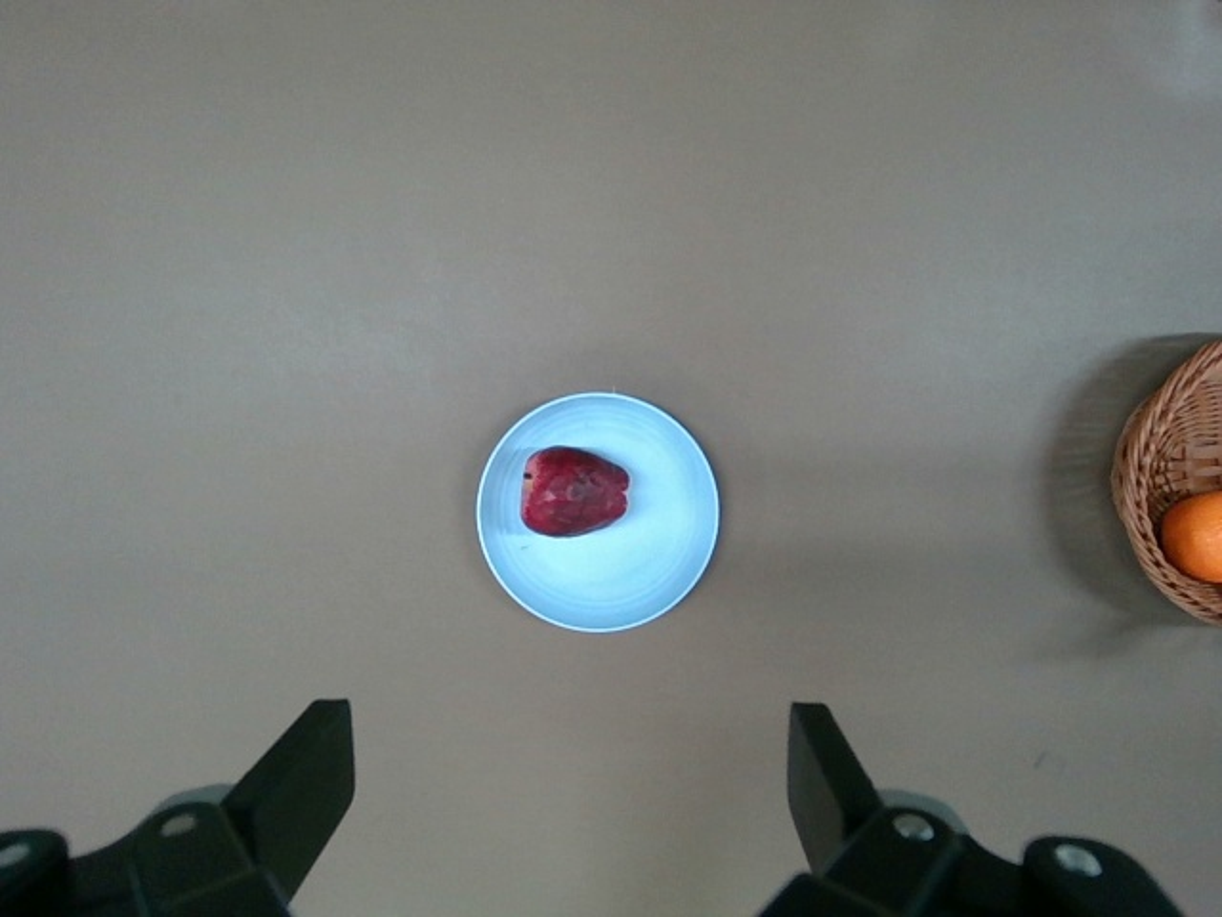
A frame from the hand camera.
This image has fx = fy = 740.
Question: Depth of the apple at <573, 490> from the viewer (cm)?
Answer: I'd estimate 56.5 cm.

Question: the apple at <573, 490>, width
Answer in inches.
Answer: About 3.2 in across.

